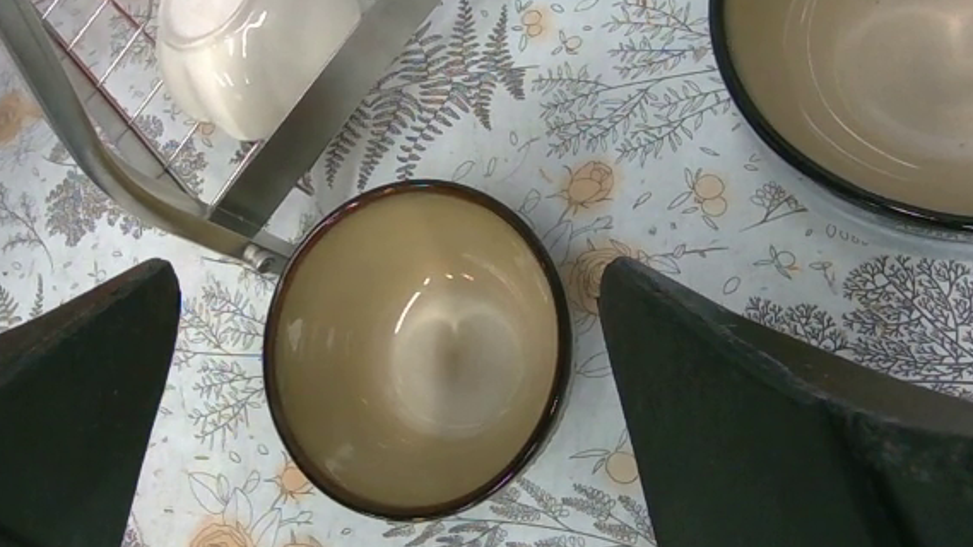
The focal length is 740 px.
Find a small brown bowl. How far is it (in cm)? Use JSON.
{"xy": [418, 330], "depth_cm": 29.9}
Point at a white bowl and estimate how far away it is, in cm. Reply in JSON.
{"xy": [260, 4], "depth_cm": 28.7}
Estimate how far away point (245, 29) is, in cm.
28.8
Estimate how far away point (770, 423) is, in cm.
8.2
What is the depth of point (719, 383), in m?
0.095
